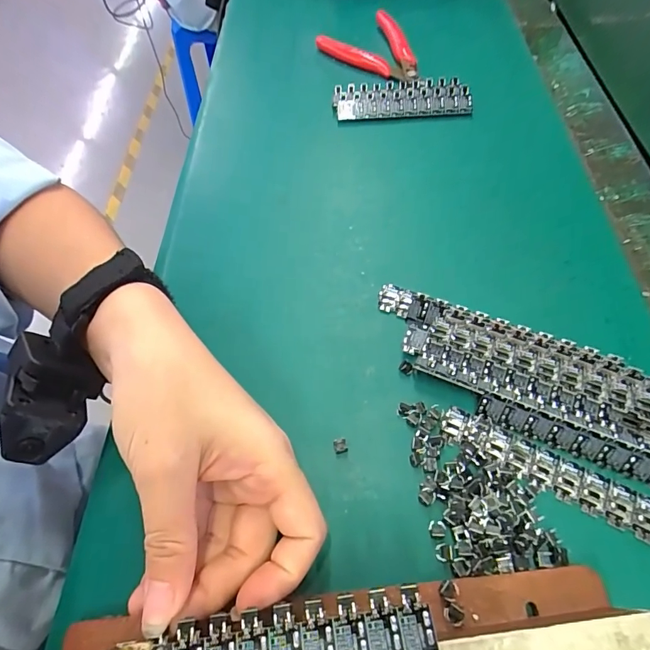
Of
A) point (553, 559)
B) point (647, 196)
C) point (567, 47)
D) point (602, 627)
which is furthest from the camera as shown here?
point (567, 47)

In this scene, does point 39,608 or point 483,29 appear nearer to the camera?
point 39,608

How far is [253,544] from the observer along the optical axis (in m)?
0.171

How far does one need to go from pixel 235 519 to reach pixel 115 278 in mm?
121

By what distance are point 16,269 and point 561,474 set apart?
1.034ft

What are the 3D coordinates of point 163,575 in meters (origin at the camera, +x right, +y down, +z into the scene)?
(-0.057, 0.089, 0.151)

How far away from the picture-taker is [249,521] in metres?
0.175

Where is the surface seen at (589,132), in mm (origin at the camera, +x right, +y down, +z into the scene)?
(205, -149, 327)

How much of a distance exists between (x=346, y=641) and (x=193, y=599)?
0.191ft

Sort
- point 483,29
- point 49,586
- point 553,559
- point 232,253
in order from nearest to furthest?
point 553,559
point 49,586
point 483,29
point 232,253

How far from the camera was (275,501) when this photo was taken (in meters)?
0.166

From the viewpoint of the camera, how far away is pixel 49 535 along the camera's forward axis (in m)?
0.212

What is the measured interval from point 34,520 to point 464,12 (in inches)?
23.67

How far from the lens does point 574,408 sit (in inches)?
8.16

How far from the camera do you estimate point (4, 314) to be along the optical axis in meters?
0.234

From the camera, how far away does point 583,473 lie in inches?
7.82

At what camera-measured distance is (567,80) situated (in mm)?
369

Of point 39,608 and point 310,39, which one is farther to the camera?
point 310,39

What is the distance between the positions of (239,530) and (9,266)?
209 mm

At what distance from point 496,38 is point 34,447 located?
0.519m

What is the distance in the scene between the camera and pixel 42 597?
0.197 meters

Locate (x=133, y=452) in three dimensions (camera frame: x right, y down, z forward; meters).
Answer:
(-0.070, 0.047, 0.154)
